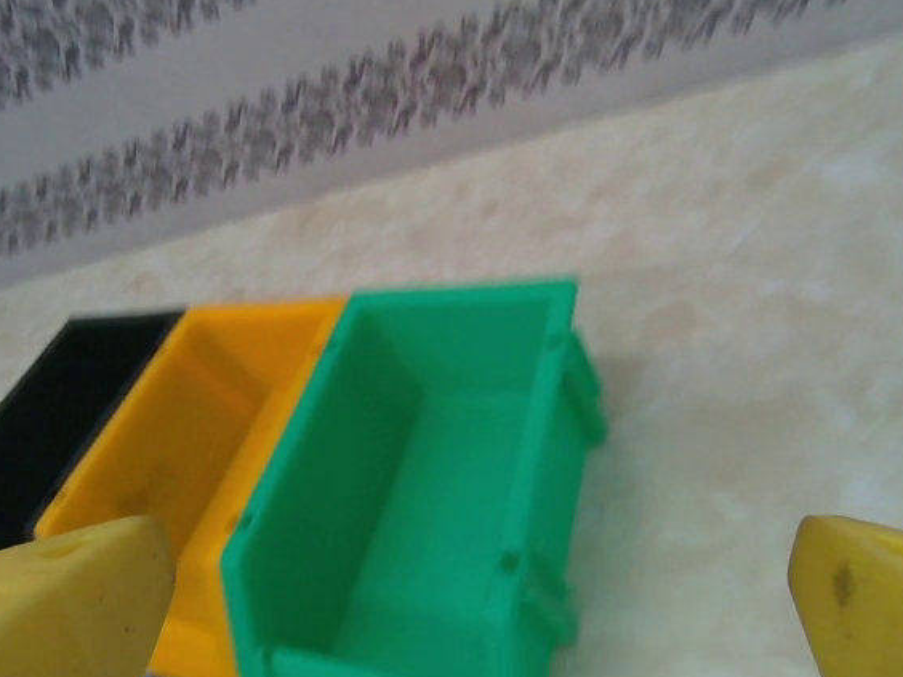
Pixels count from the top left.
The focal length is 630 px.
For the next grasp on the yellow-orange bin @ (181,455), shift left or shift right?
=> left
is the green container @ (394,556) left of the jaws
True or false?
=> True
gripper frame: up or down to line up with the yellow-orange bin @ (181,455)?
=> down
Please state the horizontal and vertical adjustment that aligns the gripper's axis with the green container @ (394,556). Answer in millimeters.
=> left 40 and down 164
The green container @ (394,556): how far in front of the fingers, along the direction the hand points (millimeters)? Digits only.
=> 151
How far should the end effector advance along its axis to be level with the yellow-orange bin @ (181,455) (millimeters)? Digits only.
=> 216
